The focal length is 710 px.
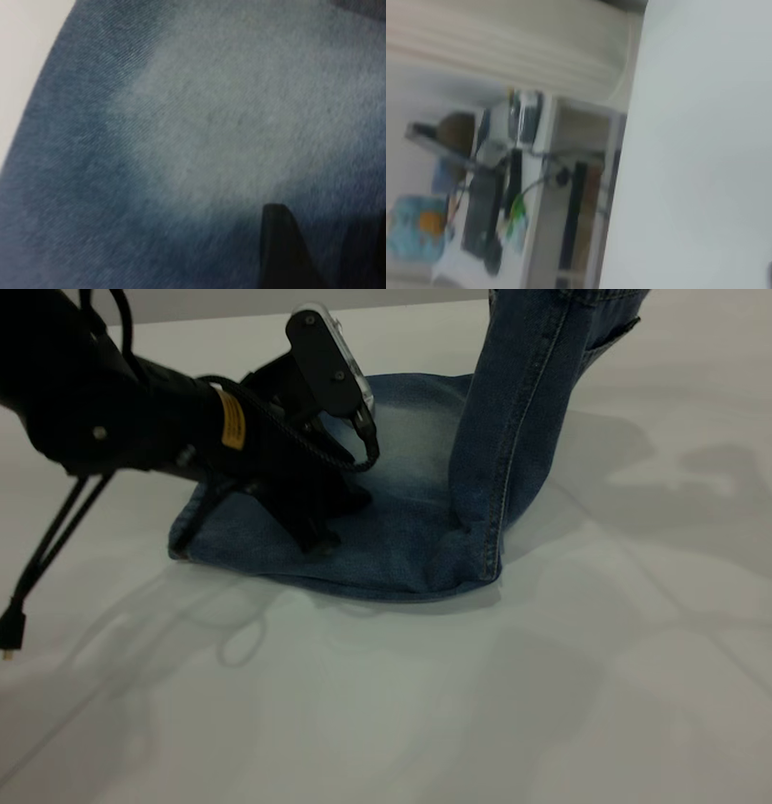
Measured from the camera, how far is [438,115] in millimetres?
2719

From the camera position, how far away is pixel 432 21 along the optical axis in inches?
37.07

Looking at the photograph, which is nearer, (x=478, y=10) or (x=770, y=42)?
(x=770, y=42)

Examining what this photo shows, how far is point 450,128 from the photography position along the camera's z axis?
99.75 inches

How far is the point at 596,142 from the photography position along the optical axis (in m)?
1.981

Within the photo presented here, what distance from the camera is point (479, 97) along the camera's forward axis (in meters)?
2.424

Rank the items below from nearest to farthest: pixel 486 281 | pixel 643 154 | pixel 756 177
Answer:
pixel 756 177
pixel 643 154
pixel 486 281

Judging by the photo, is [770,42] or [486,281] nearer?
[770,42]

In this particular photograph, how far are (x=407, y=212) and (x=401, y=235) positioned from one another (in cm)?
8.6

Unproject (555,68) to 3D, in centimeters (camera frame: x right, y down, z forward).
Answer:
(-3.4, -10.7, 101.8)

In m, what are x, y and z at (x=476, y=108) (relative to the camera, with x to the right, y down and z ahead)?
(-0.356, -0.125, 2.539)

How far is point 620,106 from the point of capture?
3.604 feet

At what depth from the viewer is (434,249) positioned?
264.0 centimetres

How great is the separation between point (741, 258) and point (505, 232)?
1.270 metres

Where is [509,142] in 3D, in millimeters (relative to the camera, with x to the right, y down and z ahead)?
(-185, -4, 1955)

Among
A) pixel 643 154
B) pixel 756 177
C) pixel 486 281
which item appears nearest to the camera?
pixel 756 177

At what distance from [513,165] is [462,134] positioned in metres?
0.700

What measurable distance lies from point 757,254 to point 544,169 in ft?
3.621

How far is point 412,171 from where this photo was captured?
2784mm

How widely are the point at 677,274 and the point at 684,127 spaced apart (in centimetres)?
15.8

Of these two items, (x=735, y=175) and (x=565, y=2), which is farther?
(x=565, y=2)

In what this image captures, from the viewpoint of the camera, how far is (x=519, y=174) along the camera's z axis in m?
1.818

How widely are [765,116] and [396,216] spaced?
86.93 inches
